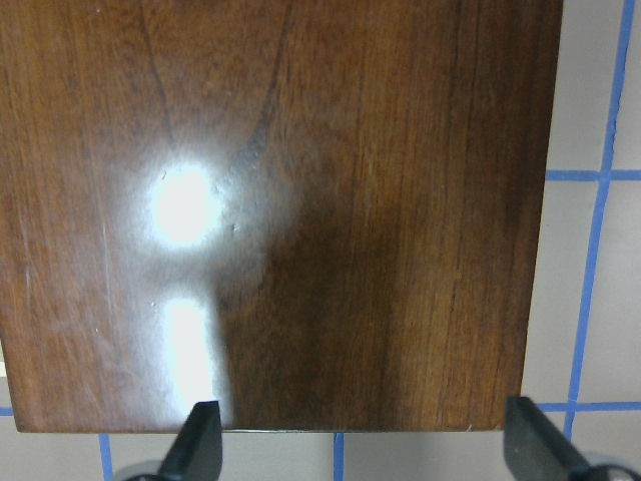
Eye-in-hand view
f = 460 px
camera-to-point at (438,399) minus camera-to-point at (431,102) in millimetres? Roughly is fine. 34
Camera-to-point at (79,50) range in millimetres? Roughly is fine. 196
Is the point at (238,32) farther from the camera than the point at (592,259), or is it the other way around? point at (592,259)
What's the depth of the point at (133,50) in this frame in millimetres? Roughly is fine. 196
I want to know how far the point at (438,399) is from the point at (592,259). (Unit: millimetres) Roughly is fine. 297
